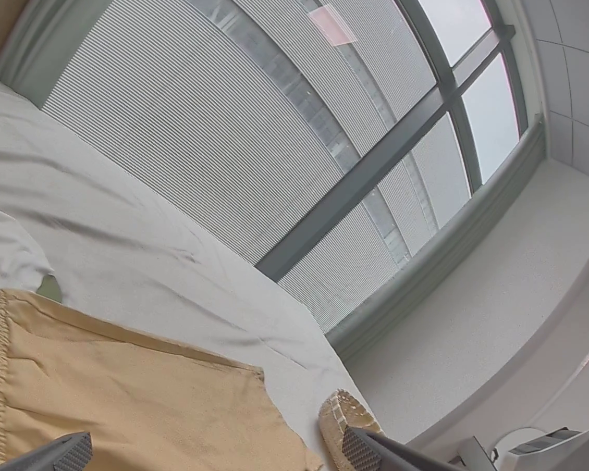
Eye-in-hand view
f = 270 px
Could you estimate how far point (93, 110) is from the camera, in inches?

33.2

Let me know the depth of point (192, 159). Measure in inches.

44.6

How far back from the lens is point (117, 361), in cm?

21.6

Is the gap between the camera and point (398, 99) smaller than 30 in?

No.

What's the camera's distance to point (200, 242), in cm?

91.1

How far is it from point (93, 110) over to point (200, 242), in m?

0.694

